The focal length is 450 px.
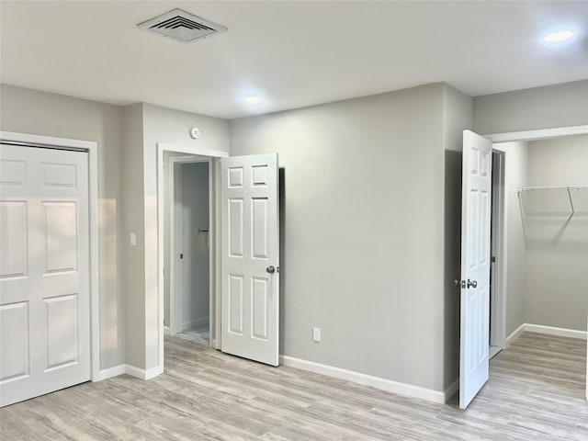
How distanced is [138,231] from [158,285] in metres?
0.53

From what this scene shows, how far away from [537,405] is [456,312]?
886mm

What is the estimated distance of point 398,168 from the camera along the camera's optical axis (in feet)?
12.2

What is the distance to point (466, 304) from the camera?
3377 mm

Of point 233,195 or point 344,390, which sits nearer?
point 344,390

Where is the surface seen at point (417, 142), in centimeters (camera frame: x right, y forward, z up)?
(99, 362, 62)

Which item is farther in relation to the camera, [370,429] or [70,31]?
[370,429]

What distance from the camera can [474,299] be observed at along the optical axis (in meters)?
3.56

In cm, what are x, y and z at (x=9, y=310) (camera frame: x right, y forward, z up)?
(-220, 349, -69)

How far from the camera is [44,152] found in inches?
145

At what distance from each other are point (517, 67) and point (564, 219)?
296cm

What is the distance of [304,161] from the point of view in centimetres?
432

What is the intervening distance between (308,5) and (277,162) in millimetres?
2237

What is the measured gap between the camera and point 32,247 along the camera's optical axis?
3.61 m

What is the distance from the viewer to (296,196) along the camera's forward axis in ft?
14.4

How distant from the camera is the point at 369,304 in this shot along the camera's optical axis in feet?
12.8

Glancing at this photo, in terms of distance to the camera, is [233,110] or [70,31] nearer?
[70,31]

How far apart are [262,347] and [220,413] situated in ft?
3.65

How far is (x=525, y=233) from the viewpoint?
5.55m

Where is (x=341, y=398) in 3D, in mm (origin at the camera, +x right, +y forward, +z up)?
(379, 3623, -1425)

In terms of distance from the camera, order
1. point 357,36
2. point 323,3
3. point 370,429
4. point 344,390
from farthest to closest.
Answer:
1. point 344,390
2. point 370,429
3. point 357,36
4. point 323,3

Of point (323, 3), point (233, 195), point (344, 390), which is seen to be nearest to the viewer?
point (323, 3)

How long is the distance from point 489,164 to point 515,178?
1750 millimetres
